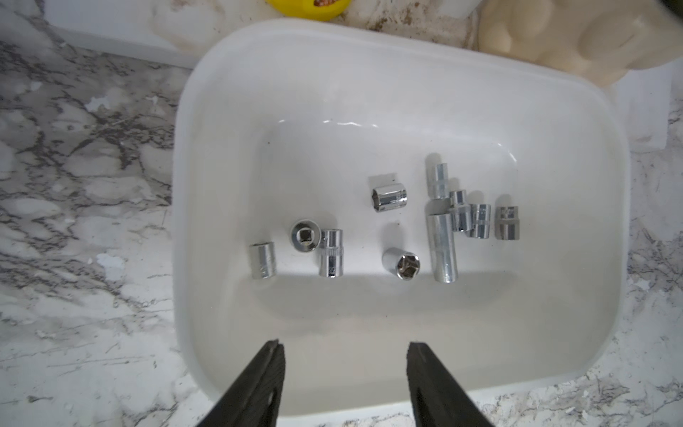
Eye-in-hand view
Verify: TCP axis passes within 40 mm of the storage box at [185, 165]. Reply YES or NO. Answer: NO
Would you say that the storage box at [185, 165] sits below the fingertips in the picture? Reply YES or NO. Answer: NO
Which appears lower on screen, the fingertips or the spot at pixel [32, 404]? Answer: The spot at pixel [32, 404]
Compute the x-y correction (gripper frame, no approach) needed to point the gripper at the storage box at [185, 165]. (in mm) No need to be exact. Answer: Left 62 mm / up 63 mm
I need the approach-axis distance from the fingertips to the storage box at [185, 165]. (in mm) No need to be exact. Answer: About 29 mm
